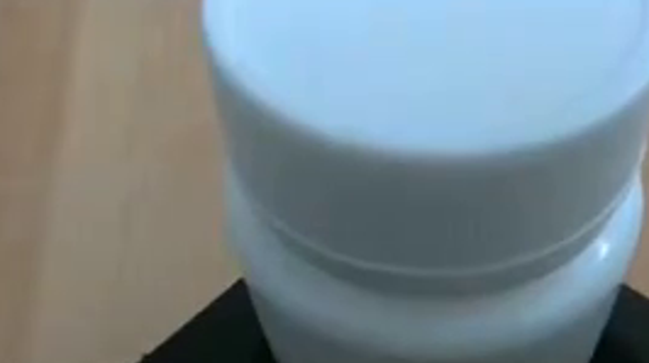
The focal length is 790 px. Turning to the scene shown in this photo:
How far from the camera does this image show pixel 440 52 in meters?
0.06

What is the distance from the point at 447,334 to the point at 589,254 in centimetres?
1.4

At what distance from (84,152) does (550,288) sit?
4.27 inches

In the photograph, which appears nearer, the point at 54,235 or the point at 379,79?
the point at 379,79

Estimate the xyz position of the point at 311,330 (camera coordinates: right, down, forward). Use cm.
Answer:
(-0.1, 1.3, 6.8)

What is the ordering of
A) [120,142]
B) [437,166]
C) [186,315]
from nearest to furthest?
[437,166] < [186,315] < [120,142]

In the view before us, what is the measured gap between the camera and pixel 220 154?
0.482ft

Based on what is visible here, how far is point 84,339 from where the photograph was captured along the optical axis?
12.6 centimetres

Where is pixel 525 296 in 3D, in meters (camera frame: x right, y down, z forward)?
(0.016, 0.009, 0.064)

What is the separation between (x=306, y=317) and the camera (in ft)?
0.22

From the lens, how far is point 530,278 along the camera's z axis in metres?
0.06

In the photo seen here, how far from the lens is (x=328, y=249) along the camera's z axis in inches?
2.44

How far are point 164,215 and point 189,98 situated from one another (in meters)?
0.03

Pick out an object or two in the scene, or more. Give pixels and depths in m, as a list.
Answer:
- cap (437, 13): 0.059 m

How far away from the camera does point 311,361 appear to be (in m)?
0.07

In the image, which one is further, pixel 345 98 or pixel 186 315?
pixel 186 315

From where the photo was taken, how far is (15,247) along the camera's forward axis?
0.455 ft

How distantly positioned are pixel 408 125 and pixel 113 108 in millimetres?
116
